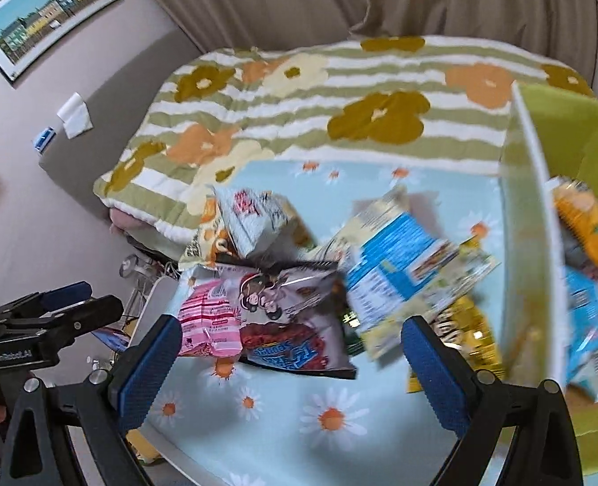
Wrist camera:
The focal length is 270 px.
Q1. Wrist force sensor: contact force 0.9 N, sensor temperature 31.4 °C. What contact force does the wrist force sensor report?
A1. The wrist force sensor reports a contact force of 0.9 N.

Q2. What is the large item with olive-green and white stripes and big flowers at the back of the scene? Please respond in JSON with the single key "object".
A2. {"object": "bedding"}

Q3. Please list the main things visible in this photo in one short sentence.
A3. The photo shows several packets on a daisy-patterned surface, a green box, a bed with floral bedding, a curtain, part of a framed picture and black gripper parts.

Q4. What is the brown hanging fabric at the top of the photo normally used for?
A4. Covering a window

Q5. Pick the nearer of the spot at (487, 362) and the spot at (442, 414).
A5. spot at (442, 414)

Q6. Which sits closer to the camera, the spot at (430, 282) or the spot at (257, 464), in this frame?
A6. spot at (430, 282)

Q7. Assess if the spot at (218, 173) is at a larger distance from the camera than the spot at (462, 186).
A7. yep

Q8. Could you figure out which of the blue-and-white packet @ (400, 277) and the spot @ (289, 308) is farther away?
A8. spot @ (289, 308)

